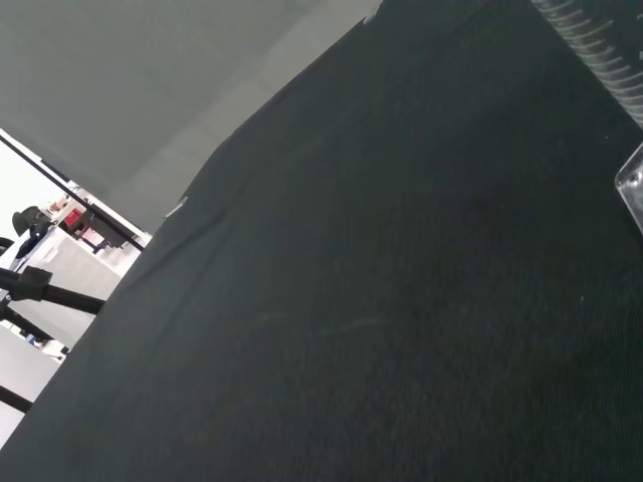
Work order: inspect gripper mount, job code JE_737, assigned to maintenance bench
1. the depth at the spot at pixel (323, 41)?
159.1 cm
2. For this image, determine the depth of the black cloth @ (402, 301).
23.4 cm
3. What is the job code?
JE_737
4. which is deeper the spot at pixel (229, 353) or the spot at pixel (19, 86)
The spot at pixel (19, 86)
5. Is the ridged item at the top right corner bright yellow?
No, it's clear and colourless
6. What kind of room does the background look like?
An office or lab
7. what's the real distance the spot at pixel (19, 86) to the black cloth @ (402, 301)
187.3 cm
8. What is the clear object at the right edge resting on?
The dark fabric-like surface
